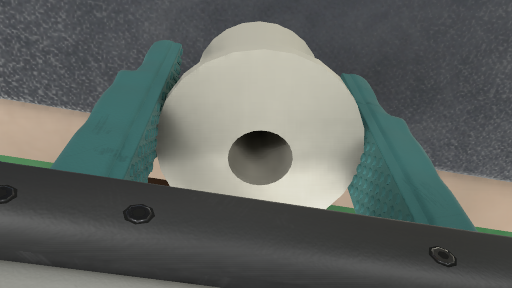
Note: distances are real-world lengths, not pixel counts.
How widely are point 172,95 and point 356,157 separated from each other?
6.1 cm

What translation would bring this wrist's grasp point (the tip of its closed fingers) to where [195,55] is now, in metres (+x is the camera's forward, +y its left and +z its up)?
(0.307, 0.068, 0.074)

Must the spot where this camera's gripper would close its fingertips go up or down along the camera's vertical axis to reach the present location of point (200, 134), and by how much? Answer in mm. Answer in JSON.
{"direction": "down", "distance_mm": 22}

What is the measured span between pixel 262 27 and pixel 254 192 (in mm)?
65

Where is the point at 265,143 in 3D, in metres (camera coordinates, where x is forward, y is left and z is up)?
(0.162, -0.004, 0.000)

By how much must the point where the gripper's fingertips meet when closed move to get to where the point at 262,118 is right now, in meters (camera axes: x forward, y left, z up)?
(-0.055, -0.001, -0.017)

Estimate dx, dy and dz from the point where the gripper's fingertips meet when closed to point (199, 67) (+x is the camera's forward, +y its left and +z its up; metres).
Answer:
(-0.059, 0.017, -0.003)

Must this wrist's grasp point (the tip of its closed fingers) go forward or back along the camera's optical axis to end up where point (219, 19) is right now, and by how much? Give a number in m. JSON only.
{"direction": "forward", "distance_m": 0.288}

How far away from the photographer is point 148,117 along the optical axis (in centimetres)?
11.8

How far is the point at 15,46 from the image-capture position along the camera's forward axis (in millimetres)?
484

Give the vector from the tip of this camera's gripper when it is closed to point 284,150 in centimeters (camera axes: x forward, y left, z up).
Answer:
(-3.5, -0.9, -2.7)

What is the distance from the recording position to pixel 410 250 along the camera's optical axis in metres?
0.07

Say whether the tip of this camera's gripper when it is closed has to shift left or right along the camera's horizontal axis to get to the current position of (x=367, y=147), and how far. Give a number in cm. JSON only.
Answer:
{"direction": "right", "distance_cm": 3.4}

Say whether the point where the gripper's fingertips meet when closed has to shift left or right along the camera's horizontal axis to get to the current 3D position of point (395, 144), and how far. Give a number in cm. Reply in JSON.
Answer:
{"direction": "right", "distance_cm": 4.1}

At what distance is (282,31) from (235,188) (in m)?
0.07

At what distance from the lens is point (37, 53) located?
0.49 m

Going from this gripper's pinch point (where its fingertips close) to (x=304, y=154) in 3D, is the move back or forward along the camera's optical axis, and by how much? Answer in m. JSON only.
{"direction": "back", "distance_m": 0.049}

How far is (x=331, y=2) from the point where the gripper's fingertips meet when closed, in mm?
316

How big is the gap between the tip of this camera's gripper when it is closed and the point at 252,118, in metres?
0.06

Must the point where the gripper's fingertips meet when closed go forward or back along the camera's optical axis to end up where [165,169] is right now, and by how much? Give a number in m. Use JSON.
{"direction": "back", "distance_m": 0.042}
